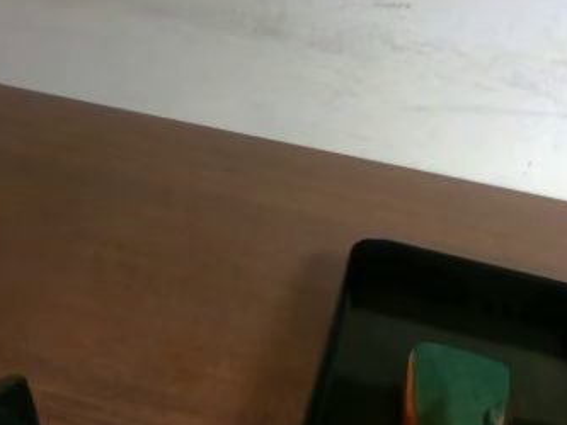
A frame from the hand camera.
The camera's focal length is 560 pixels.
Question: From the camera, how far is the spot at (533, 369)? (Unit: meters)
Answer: 0.356 meters

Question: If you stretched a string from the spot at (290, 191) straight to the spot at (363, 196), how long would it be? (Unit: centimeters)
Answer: 7.3 centimeters

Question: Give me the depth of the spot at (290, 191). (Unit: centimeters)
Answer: 53.8 centimeters

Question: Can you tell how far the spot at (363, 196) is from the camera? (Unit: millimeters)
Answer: 547 millimeters

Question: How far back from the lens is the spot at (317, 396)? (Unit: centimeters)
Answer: 31.1 centimeters

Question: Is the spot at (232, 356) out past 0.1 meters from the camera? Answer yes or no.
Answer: Yes

